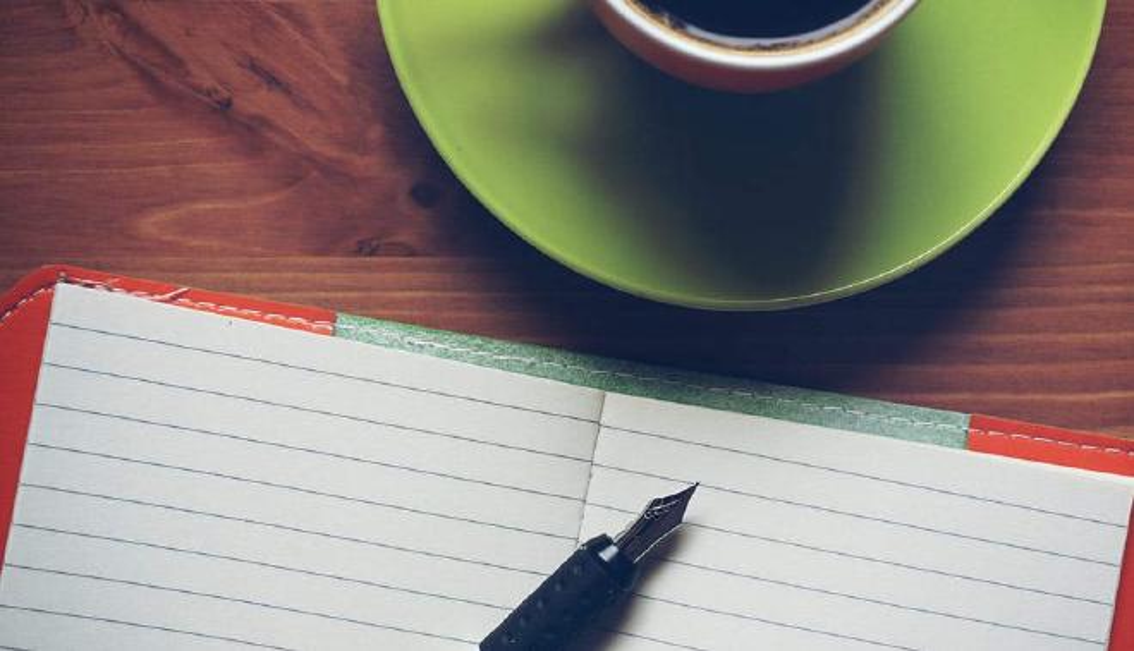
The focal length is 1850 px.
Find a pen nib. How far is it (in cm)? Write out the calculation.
Position in the image: (655, 524)
Endpoints: (622, 552), (696, 485)
Apparent size = √((696 - 622)² + (552 - 485)²) = 100 px
Real size ≈ 1.9 cm
Distance = focal length · real size / apparent size = 1850 · 1.9 / 100 = 35.1 cm
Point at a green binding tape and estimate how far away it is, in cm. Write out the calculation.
Position in the image: (670, 382)
Endpoints: (335, 325), (964, 433)
Apparent size = √((964 - 335)² + (433 - 325)²) = 638 px
Real size ≈ 12.3 cm
Distance = focal length · real size / apparent size = 1850 · 12.3 / 638 = 35.7 cm
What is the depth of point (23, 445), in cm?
35.4
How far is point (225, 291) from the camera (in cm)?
36.0
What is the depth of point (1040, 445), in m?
0.356
